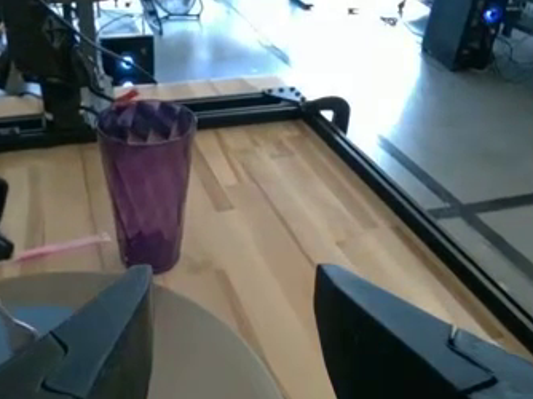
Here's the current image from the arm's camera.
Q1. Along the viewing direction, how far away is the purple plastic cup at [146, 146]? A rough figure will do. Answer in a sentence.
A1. The purple plastic cup at [146, 146] has a depth from the camera of 43 centimetres.

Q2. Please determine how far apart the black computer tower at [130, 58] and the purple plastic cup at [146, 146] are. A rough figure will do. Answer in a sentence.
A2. Taking depth into account, the black computer tower at [130, 58] and the purple plastic cup at [146, 146] are 199 centimetres apart.

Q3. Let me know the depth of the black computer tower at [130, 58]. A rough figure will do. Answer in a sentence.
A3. As far as I can tell, the black computer tower at [130, 58] is 231 centimetres from the camera.

